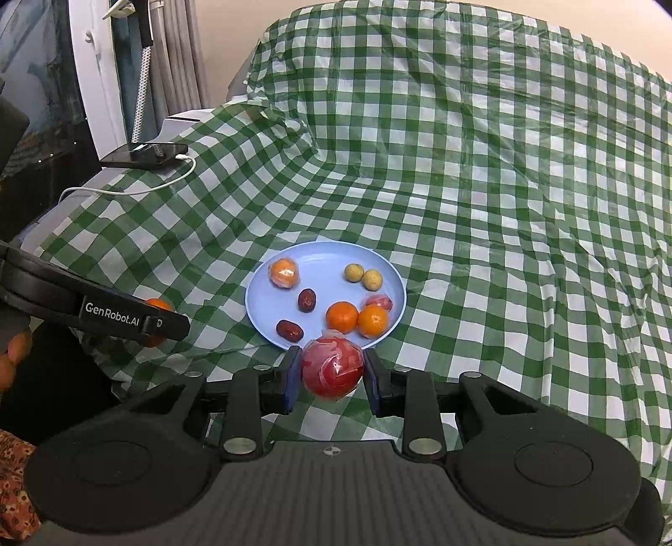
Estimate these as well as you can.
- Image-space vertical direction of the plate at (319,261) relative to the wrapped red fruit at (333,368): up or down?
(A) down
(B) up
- B
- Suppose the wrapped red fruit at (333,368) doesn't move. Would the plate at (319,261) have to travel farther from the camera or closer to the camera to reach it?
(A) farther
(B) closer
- B
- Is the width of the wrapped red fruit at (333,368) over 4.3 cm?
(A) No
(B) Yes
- A
